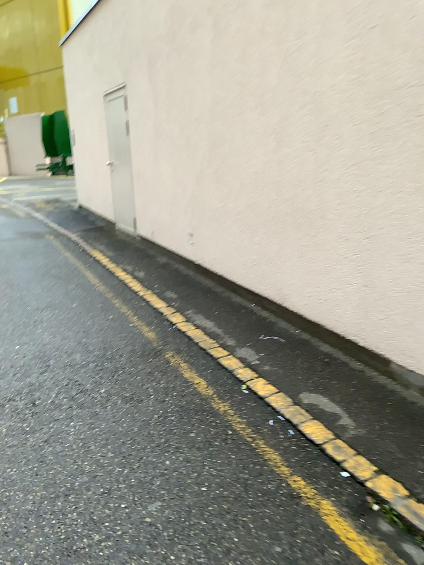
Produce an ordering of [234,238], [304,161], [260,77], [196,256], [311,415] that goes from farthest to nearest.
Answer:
[196,256] > [234,238] > [260,77] > [304,161] > [311,415]

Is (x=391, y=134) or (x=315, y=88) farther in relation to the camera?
(x=315, y=88)

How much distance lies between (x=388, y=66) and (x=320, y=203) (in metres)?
0.93

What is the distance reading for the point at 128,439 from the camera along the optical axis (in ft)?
7.64

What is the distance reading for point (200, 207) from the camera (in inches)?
188

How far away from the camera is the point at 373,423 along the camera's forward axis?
93.6 inches

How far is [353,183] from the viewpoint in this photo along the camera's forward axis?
9.31 feet

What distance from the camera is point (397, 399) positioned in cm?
257

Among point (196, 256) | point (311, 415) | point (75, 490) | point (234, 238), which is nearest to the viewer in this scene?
point (75, 490)

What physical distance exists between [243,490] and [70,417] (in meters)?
1.03

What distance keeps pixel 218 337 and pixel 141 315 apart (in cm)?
86

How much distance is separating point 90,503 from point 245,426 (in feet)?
2.86

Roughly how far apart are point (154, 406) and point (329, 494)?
1.07 metres

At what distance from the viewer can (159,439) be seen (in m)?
2.34

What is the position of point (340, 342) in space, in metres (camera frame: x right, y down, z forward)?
(0.88, 0.45, 3.19)

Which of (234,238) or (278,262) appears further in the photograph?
(234,238)

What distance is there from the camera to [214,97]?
13.9ft

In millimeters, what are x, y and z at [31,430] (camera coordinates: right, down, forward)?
(-917, 785, 2387)

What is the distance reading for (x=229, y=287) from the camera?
4.54 metres

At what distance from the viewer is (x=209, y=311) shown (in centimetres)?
402

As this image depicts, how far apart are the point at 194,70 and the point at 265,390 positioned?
3232 mm

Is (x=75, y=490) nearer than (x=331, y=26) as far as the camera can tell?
Yes

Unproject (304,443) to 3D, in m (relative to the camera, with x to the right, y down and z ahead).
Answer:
(0.46, 0.82, 2.29)
